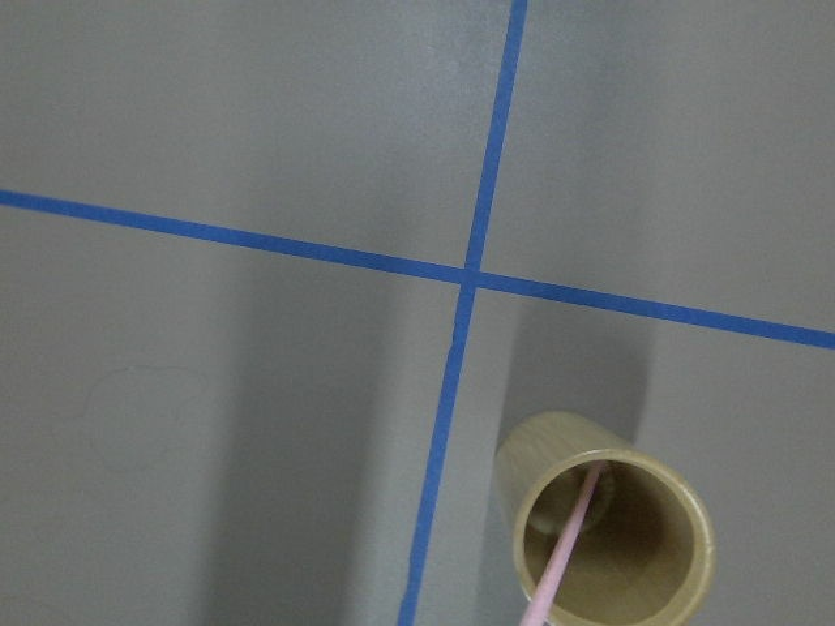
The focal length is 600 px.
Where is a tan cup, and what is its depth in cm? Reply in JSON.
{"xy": [639, 570], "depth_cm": 28.6}
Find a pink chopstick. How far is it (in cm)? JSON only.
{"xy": [566, 537], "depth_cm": 27.6}
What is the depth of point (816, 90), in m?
0.375
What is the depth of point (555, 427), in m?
0.319
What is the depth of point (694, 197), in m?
0.376
